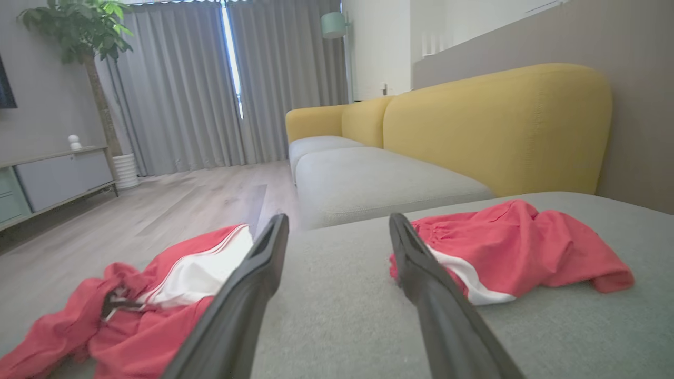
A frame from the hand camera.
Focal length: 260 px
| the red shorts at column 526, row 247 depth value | 1 foot |
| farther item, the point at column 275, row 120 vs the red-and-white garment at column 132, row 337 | the point at column 275, row 120 |
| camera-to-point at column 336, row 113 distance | 9 feet |
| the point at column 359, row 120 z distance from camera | 7 feet |
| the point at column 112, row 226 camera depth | 6 feet |
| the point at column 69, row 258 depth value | 4 feet |
